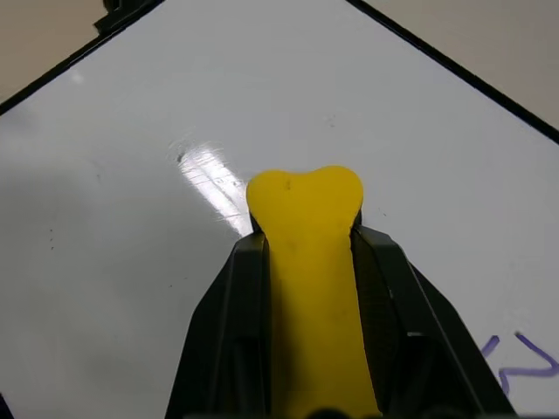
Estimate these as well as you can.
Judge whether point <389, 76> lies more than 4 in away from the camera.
Yes.
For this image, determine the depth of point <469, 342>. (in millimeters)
62 mm.
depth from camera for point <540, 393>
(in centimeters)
11 cm.
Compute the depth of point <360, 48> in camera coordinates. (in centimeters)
15 cm.
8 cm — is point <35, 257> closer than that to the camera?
No.
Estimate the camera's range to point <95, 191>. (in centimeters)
13 cm.
